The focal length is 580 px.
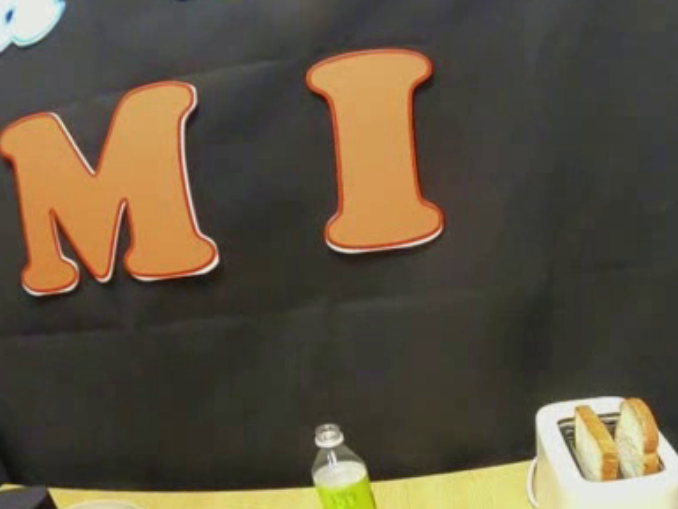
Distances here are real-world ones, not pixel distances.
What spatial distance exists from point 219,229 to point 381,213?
24.1 cm

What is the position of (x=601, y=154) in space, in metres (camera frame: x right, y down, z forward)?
(0.377, -0.174, 0.751)

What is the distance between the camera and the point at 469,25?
74.7 centimetres

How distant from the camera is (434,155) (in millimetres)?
780

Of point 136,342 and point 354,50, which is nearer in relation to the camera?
point 354,50

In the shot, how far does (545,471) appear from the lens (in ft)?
1.778

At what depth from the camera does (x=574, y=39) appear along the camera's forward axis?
73.2 cm

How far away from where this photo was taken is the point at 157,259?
2.766 feet

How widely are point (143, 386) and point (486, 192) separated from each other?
649mm

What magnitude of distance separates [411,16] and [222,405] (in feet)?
2.385

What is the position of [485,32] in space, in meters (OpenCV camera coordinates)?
(0.192, -0.370, 0.746)

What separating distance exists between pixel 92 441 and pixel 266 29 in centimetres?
82.7

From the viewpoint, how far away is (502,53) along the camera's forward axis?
2.455 ft

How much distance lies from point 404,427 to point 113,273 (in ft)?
1.764

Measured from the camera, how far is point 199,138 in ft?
2.651

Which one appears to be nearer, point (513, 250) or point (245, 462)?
point (513, 250)

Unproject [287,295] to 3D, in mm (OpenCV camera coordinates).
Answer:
(-77, 66, 832)

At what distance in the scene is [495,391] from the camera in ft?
2.713

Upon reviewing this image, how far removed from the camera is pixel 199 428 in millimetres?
884

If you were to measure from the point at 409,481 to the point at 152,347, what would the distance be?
47.0cm
